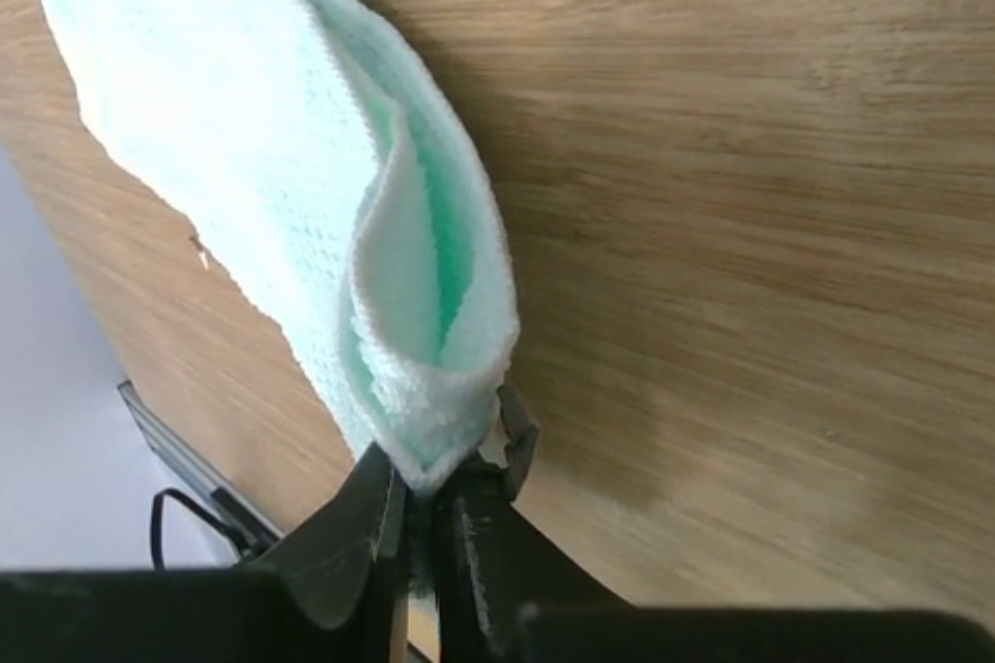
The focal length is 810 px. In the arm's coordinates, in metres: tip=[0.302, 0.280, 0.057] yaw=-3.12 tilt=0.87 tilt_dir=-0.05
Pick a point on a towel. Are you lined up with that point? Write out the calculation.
Towel: pixel (237, 79)
Spot straight below the gripper: (588, 334)
Gap right in the picture ≈ -0.105 m
Gap up in the picture ≈ 0.020 m
Picture right, in the arm's axes = (cos(yaw), sin(yaw)) = (cos(-3.12), sin(-3.12)) = (-1.000, -0.022)
Picture up, in the arm's axes = (-sin(yaw), cos(yaw)) = (0.022, -1.000)
Move = gap right * picture right + gap up * picture up = -0.105 * (-1.000, -0.022) + 0.020 * (0.022, -1.000) = (0.105, -0.018) m
Target = tip + move = (0.302, 0.280) + (0.105, -0.018) = (0.407, 0.262) m
Distance to move = sqrt(0.105^2 + (-0.018)^2) = 0.107 m
Lined up (within 0.02 m)? 0.107 >= 0.02, so no
